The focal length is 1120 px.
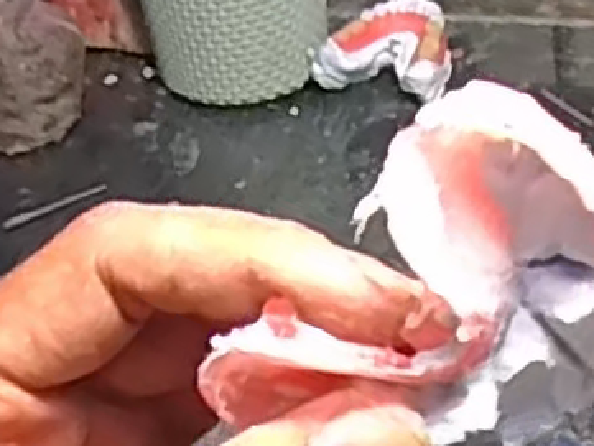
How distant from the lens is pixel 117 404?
0.659ft

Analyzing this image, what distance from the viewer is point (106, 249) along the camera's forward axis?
0.561 ft

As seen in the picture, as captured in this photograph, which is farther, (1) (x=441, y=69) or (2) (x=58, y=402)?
(1) (x=441, y=69)

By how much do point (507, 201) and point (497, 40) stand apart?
17.40 inches

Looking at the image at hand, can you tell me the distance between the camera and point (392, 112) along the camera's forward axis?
0.546 m

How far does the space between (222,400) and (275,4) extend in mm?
370

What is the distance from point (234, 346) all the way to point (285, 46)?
1.249 feet

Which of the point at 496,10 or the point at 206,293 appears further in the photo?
the point at 496,10

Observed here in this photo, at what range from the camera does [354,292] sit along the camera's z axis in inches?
6.44

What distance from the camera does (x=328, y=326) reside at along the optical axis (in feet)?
0.544

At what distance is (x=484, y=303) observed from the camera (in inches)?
6.28

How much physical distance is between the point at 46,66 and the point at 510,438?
39.5 centimetres

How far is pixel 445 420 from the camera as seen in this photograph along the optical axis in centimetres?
16.7

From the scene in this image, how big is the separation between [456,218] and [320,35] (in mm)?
409

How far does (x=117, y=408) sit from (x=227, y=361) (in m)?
0.039

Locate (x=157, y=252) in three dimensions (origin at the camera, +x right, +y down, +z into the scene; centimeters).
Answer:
(-2.1, 0.4, 16.9)

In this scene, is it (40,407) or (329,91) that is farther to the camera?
(329,91)

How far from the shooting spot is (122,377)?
19.9 cm

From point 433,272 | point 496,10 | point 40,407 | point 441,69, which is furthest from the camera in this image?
point 496,10

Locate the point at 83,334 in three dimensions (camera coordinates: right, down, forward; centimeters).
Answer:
(-3.3, 1.7, 17.3)

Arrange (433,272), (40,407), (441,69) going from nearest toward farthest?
(433,272)
(40,407)
(441,69)

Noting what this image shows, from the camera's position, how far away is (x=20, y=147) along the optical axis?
53.8 cm

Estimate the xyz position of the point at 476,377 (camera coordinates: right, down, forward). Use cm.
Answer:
(2.7, 2.3, 16.7)
